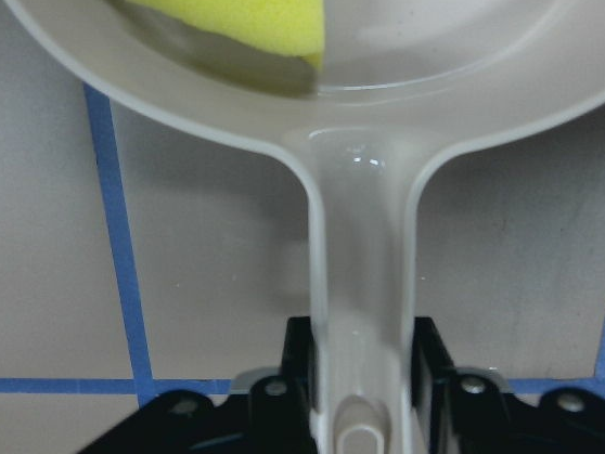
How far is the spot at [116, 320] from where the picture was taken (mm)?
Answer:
254
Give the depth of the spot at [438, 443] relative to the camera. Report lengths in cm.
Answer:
12.2
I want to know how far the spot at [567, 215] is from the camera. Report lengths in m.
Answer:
0.223
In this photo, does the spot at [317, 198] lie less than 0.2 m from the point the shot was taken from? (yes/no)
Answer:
yes
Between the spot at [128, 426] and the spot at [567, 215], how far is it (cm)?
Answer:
20.2
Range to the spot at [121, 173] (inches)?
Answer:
8.9
